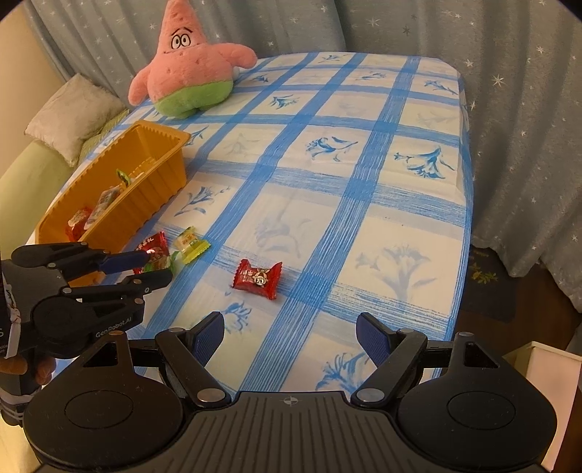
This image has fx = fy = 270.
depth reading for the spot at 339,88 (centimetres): 38
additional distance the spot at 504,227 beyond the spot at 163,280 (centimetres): 52
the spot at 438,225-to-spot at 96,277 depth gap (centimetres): 7
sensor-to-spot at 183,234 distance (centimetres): 27
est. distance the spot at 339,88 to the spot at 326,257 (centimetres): 32
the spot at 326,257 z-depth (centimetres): 23
